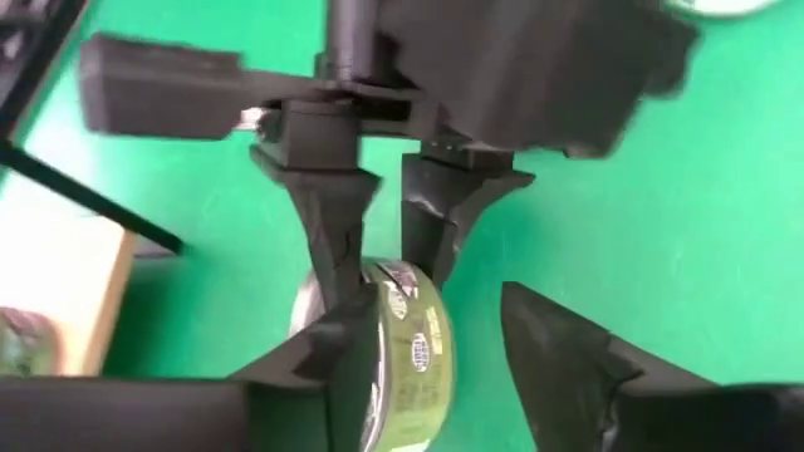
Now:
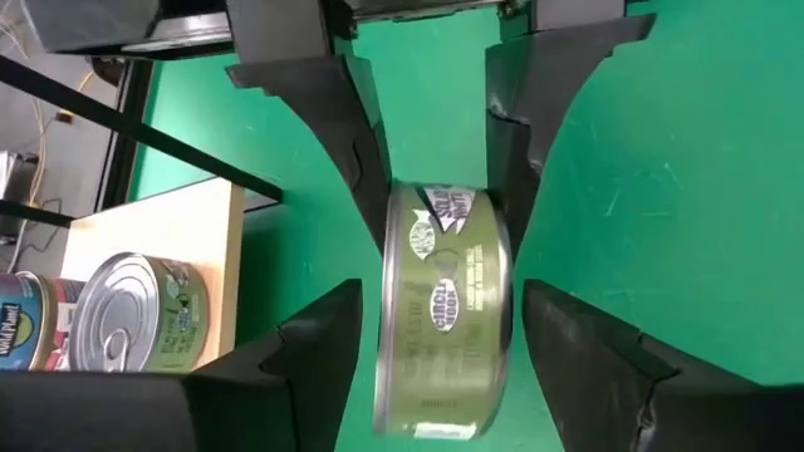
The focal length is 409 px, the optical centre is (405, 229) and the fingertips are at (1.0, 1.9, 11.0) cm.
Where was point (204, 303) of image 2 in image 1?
[51, 367]
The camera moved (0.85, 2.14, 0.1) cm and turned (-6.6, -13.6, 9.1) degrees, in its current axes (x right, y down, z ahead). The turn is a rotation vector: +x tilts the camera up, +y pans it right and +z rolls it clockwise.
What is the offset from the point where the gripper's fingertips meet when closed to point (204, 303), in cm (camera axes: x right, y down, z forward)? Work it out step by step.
Match in image 1: (51, 367)
Lens distortion: small
With the camera's turn undone = (51, 367) rotated by (6.6, 13.6, -9.1) degrees = (219, 338)
Shift in y = 338 - 303 = 35 px
Pixels from centre = 338 - 229 = 109 px
Depth = (focal length * move down - pixels from centre * move ahead) / shift = (409 * 2.14 - 109 * 0.1) / 35 = (875.26 - 10.9) / 35 = 864.36 / 35 = 24.7 cm
Right of the camera ≈ -12.3 cm
Down from the camera ≈ 4.5 cm
From the fingertips = (right, down, depth) - fingertips = (-12.3, 4.5, 24.7) - (1.0, 1.9, 11.0) = (-13.3, 2.6, 13.7) cm
Between the fingers? no
